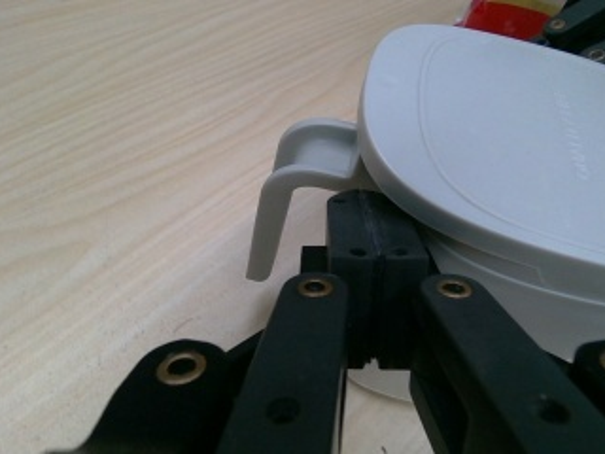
Question: How much farther off is the surface at (14, 129) than the grey lid at (547, 150)?
Answer: approx. 13.9 centimetres

Question: What's the camera's distance to the surface at (21, 273)?
Answer: approx. 18.0 centimetres

Question: Please report the distance between the lens and the surface at (573, 199).
Answer: approx. 7.9 centimetres

Question: farther from camera: the surface at (275, 205) or the surface at (356, 396)?
Answer: the surface at (356, 396)

Question: Okay, the surface at (169, 91) versus the surface at (237, 252): which one's closer to the camera?
Answer: the surface at (237, 252)

